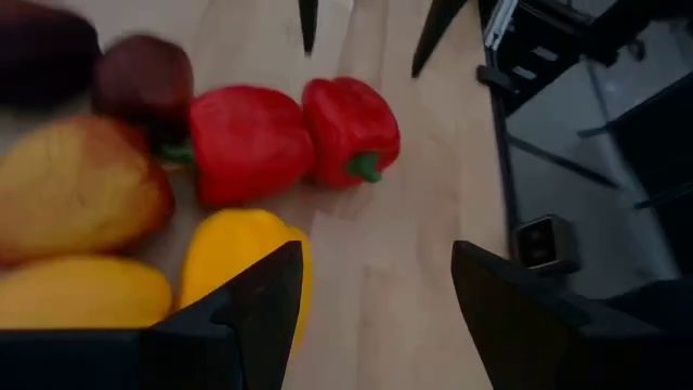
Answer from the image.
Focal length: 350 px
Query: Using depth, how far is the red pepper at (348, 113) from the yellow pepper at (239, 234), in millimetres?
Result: 112
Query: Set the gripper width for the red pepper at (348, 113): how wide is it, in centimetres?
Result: 6.2
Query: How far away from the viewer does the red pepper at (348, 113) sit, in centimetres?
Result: 24.2
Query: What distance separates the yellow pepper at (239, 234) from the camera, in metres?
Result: 0.184
